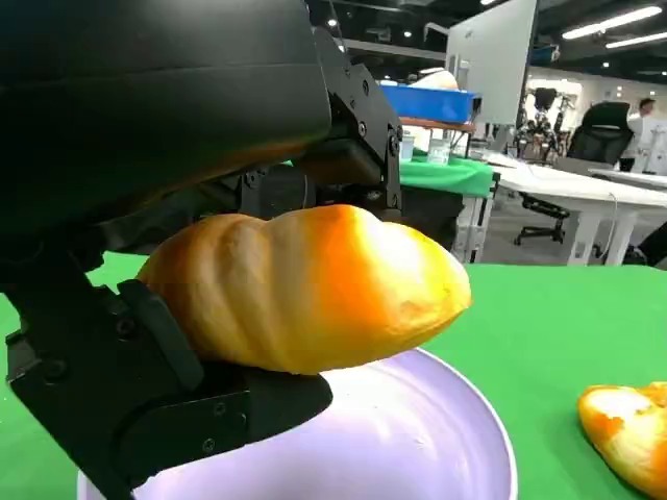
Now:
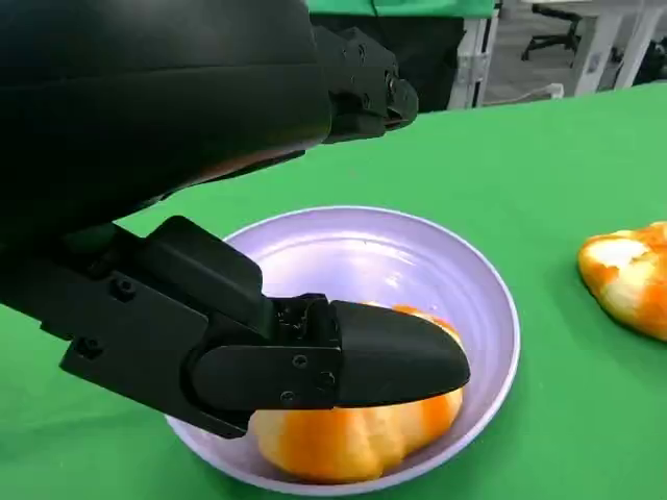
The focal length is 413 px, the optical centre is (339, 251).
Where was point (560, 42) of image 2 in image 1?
[548, 234]
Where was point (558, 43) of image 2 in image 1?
[546, 235]
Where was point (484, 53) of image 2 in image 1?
[480, 226]
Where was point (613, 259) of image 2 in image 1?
[616, 411]
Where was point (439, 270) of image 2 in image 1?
[428, 401]
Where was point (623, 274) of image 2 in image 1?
[629, 426]
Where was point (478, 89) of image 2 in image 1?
[475, 256]
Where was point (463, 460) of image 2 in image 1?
out of view
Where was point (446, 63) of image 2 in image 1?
[445, 229]
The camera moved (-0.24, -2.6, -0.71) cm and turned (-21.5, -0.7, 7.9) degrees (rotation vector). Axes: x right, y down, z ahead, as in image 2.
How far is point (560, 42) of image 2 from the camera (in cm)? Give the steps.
Same point in image 1: (548, 234)
Lens distortion: small
Corrected for the turn = (548, 234) rotated by (21.5, 0.7, -7.9) degrees = (561, 34)
Parallax in y = 34 - 42 = -8 px, too small to triangulate
Depth by eye: about 310.0 cm
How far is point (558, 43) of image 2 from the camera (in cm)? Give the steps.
Same point in image 1: (546, 235)
Lens distortion: small
Corrected for the turn = (546, 235) rotated by (21.5, 0.7, -7.9) degrees = (559, 36)
Parallax in y = 36 - 43 = -7 px, too small to triangulate
Depth by eye: about 310.6 cm
